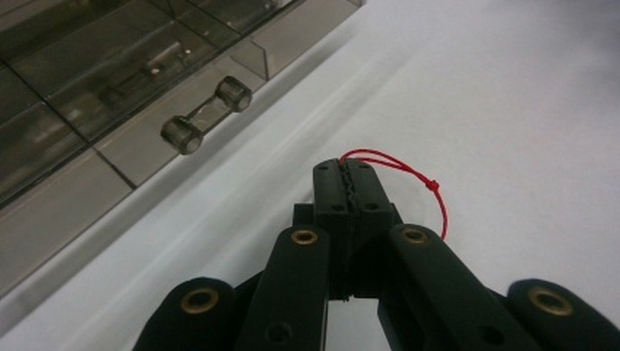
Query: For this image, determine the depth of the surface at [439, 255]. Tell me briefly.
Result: I'd say 0.067 metres.
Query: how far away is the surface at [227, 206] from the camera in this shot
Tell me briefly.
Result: Approximately 0.150 metres.
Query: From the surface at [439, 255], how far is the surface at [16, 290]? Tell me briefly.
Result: Around 0.167 metres, point to point.
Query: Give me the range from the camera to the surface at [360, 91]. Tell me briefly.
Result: Close to 0.184 metres.
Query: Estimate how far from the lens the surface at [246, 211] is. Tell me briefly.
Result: Around 0.148 metres.
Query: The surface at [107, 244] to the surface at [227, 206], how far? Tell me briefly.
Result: 0.055 metres
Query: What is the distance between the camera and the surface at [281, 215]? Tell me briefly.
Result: Close to 0.146 metres.
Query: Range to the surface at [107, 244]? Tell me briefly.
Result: About 0.141 metres from the camera.
